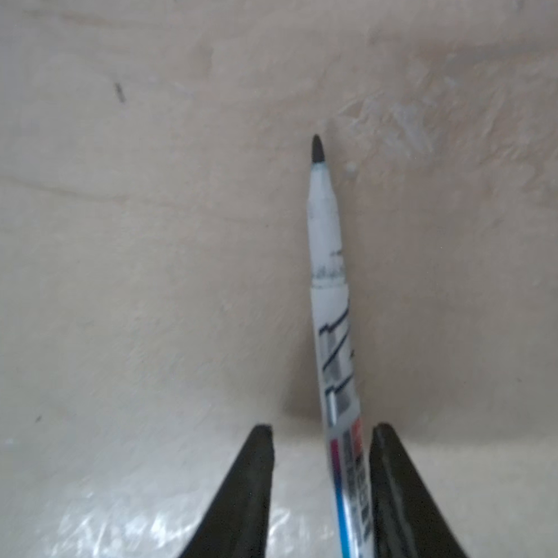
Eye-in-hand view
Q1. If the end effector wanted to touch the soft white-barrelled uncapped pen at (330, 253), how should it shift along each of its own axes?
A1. right: 0.1 cm, up: 3.9 cm, forward: 2.6 cm

